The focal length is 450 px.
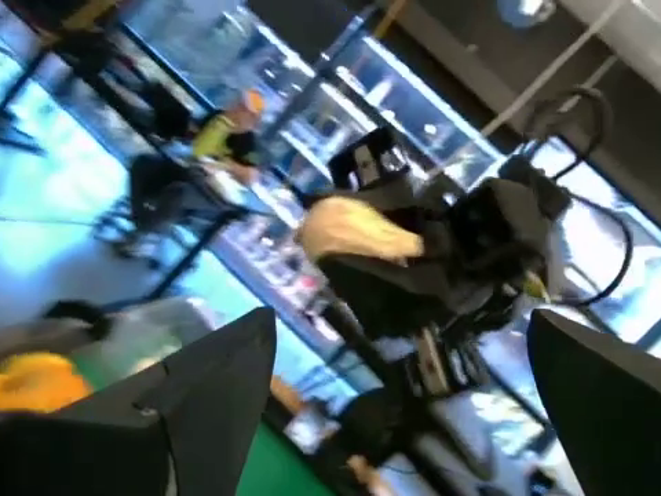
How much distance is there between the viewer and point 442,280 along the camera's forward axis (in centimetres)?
24.0

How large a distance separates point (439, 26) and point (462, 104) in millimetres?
553

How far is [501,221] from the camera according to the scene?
0.246 metres

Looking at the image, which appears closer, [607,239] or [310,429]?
[310,429]

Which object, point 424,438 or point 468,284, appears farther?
point 424,438

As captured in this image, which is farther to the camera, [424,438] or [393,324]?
[424,438]

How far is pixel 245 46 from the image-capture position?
3268mm

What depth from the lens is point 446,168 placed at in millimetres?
3179

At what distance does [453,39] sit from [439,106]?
1.516 ft

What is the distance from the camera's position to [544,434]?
3.136 meters

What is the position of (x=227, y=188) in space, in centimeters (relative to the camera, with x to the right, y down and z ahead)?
(-48.2, -28.4, 215.7)

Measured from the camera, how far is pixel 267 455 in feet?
2.167

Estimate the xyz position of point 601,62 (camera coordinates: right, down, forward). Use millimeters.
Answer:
(1849, -1268, 2914)

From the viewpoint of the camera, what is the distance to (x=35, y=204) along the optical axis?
228.0 cm

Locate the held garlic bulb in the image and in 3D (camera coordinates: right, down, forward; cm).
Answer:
[351, 228], at (1.0, -0.9, 21.0)

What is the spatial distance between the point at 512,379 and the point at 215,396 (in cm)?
353.4

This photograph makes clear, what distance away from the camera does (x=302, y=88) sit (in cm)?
325.1

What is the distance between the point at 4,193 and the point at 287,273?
177.6cm
